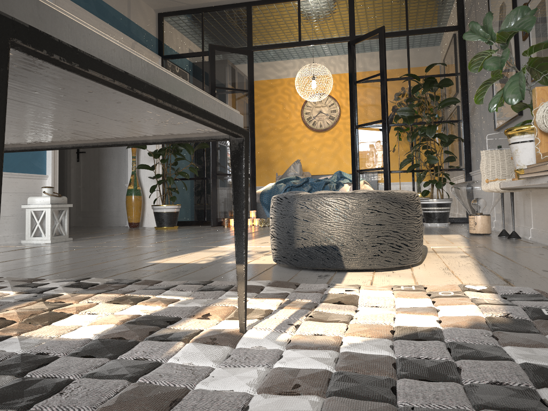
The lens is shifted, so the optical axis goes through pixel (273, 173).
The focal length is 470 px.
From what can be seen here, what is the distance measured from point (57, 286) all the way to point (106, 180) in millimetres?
5612

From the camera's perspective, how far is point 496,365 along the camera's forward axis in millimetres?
804

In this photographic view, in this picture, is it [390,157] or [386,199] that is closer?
[386,199]

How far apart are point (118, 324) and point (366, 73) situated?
5.10m

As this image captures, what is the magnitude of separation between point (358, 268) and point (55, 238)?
9.84 ft

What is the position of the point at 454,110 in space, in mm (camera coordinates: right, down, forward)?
(2164, -753, 5689)

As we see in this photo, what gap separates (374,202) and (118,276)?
44.6 inches

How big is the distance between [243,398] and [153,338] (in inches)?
14.8

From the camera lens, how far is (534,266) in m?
2.06

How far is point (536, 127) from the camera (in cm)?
227

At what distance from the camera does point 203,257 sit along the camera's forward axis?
8.83 ft

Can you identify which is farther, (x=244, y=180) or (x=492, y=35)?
(x=492, y=35)

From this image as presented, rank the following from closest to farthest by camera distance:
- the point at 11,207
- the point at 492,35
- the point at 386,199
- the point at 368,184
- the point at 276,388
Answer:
the point at 276,388 < the point at 386,199 < the point at 492,35 < the point at 11,207 < the point at 368,184

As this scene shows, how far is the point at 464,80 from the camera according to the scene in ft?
18.6

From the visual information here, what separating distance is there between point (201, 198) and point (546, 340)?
566 centimetres

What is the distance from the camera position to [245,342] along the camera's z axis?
97 cm

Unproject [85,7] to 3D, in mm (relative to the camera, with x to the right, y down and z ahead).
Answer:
(-2016, -1773, 5059)

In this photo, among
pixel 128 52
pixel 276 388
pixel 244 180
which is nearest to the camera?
pixel 128 52

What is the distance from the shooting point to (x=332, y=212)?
1980 millimetres

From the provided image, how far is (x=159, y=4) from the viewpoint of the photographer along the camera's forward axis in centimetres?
639

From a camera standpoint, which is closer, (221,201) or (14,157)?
(14,157)

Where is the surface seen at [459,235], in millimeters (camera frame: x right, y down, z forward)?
(1510, 504, 3844)

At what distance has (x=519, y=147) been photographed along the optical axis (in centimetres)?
244
